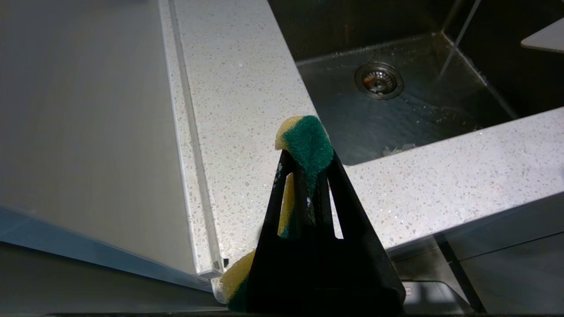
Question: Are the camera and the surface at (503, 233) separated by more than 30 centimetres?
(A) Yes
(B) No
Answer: A

